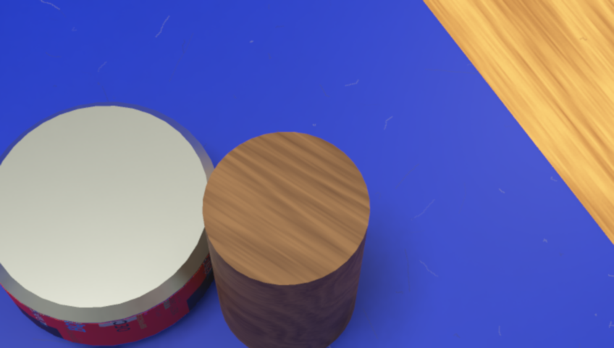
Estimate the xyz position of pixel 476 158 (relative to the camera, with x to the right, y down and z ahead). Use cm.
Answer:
(6.7, -0.6, 41.0)

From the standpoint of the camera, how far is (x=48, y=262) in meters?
0.351

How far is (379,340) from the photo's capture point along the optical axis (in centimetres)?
37.7

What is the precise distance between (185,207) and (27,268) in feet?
0.187

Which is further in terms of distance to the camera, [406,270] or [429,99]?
[429,99]

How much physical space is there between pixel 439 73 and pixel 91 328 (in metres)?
0.175

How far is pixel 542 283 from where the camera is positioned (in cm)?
38.7

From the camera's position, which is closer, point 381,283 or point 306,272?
point 306,272

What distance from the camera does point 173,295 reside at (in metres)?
0.352

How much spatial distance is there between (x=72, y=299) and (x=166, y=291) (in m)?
0.031

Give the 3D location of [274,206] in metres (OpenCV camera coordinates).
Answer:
(-0.010, 0.010, 0.314)

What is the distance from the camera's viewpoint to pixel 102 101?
0.419 m

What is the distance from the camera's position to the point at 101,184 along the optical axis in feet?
1.195

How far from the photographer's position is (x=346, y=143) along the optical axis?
16.22 inches

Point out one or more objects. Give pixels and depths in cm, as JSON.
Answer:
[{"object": "can", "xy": [104, 223], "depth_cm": 35.8}]

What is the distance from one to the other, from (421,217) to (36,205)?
0.143 m

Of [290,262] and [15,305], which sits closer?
[290,262]

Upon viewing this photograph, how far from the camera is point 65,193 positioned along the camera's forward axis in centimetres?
36.3
